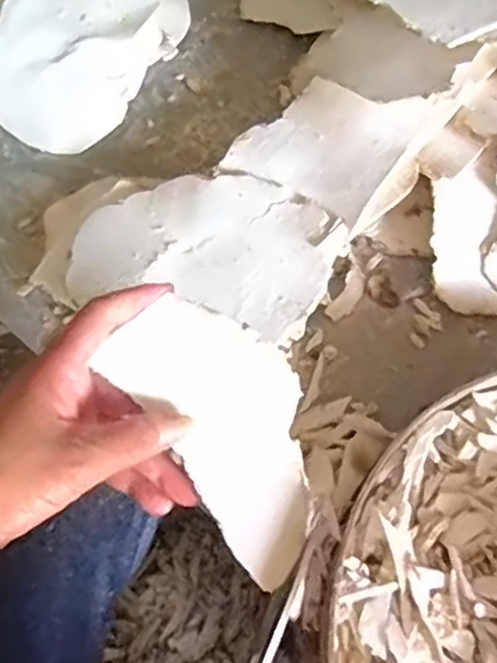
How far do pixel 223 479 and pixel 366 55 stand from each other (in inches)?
12.69

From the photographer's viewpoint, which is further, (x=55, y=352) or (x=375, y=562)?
(x=375, y=562)

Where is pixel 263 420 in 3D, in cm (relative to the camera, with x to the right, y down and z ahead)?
(0.7, 4.4, 33.9)

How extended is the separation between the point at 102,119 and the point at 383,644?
16.22 inches

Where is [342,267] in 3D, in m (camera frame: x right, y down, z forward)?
(0.067, -0.046, 0.465)

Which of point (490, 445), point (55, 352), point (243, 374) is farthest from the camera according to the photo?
point (490, 445)

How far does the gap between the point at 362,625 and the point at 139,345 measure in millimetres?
180

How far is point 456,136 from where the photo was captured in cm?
47.1

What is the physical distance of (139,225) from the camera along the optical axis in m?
0.450

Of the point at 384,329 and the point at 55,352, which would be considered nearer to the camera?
the point at 55,352

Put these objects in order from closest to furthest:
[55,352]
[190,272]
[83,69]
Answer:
[55,352] < [190,272] < [83,69]

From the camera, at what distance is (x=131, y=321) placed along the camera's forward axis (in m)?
0.340

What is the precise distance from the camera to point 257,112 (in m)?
0.538

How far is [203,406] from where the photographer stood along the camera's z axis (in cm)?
33.8

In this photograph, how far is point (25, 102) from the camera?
1.713ft

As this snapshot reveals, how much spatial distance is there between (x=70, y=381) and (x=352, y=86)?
0.904ft

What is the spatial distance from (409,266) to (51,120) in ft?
1.007

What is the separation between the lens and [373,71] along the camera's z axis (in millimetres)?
450

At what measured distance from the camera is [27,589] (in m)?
0.452

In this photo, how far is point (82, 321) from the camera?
1.059 feet

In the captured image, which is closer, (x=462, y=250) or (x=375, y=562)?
(x=375, y=562)

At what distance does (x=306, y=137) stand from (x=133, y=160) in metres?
0.142

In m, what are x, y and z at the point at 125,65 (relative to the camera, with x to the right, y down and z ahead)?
(-0.105, -0.226, 0.533)
